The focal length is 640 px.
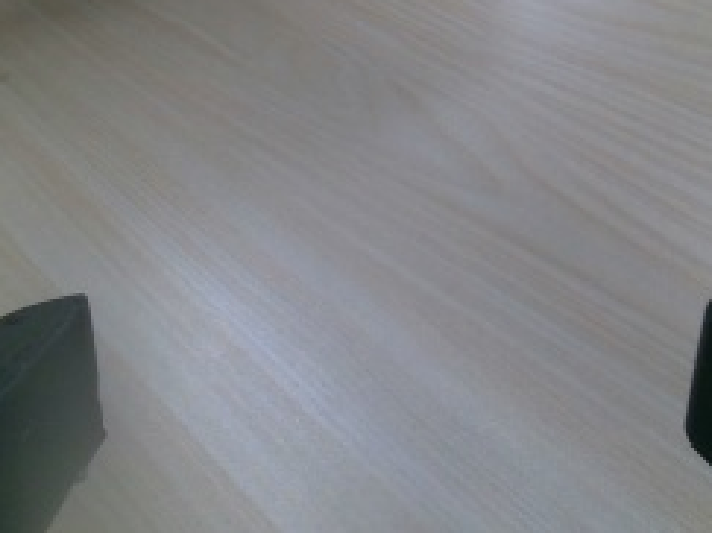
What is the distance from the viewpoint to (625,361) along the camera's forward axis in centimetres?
18.7

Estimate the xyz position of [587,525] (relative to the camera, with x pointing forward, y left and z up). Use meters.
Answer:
(0.161, -0.058, -0.065)

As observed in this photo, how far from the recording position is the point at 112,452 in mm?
177

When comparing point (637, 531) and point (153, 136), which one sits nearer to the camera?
point (637, 531)

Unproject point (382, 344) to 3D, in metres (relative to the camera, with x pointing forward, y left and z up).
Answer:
(0.194, -0.008, -0.024)

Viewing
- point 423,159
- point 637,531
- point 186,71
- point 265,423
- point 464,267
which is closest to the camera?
point 637,531

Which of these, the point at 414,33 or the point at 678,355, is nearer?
the point at 678,355

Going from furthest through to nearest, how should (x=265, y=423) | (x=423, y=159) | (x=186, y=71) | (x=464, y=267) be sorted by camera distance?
1. (x=186, y=71)
2. (x=423, y=159)
3. (x=464, y=267)
4. (x=265, y=423)

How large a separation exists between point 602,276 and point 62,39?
0.258 metres

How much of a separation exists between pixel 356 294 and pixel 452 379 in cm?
4.1

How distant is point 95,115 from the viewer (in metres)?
0.261

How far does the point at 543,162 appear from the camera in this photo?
233mm

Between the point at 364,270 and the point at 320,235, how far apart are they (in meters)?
0.021

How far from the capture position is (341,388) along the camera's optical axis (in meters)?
0.186

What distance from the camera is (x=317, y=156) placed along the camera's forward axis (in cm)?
24.1

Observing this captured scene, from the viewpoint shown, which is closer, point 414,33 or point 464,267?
point 464,267

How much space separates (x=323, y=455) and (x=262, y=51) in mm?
183

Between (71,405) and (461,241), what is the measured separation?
153mm

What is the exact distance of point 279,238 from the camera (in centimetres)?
21.9

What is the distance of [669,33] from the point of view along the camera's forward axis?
0.273m

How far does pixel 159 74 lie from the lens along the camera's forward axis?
0.275 m

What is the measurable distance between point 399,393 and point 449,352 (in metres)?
0.020

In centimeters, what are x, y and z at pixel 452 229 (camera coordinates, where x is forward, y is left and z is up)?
(21.7, -3.3, 1.2)
